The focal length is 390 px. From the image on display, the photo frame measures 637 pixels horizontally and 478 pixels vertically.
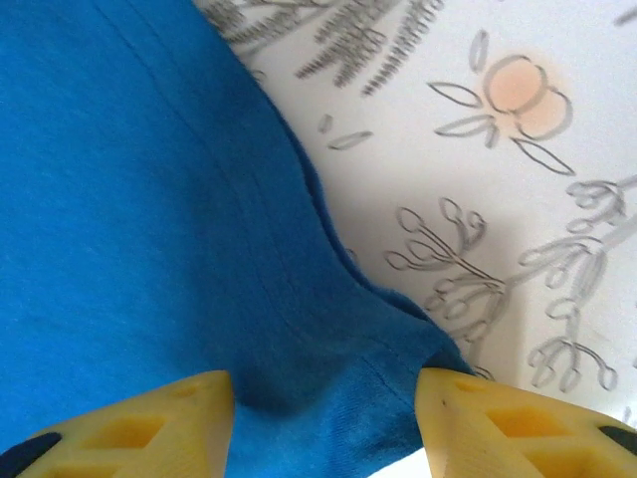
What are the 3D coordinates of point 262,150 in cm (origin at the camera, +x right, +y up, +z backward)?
(-1.3, 1.9, -8.5)

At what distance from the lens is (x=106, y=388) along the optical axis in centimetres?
11.1

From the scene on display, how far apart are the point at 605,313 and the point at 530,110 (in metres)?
0.045

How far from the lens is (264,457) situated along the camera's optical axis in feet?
0.342

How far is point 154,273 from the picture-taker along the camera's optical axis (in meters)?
0.098

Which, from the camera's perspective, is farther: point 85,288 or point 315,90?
point 85,288

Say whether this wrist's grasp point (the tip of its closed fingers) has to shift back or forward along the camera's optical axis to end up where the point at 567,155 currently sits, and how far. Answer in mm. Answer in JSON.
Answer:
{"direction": "back", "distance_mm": 19}

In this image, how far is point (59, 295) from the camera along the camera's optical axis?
0.345 feet

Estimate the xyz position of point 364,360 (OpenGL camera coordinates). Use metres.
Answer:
(0.010, -0.028, -0.090)

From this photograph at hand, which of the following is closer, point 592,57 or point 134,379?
point 592,57

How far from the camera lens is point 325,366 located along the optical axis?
0.307 feet

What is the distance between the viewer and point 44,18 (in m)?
0.085

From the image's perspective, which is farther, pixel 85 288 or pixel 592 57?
pixel 85 288

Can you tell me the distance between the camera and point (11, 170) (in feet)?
0.319

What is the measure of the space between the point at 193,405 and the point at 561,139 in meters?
0.087

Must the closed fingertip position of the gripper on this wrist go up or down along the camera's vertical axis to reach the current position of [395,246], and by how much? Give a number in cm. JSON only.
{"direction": "up", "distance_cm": 3.4}

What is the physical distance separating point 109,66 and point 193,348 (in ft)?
0.231

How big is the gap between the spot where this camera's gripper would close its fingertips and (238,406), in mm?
27

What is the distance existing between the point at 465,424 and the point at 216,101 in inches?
3.13

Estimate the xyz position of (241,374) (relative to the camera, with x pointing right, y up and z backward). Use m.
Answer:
(-0.021, -0.035, -0.100)

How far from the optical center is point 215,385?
3.21 inches

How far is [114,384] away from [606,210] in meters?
0.129

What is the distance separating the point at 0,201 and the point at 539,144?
0.423 ft

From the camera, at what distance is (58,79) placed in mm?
88

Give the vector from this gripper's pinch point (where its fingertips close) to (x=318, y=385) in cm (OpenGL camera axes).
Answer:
(-0.2, 0.0, -0.2)
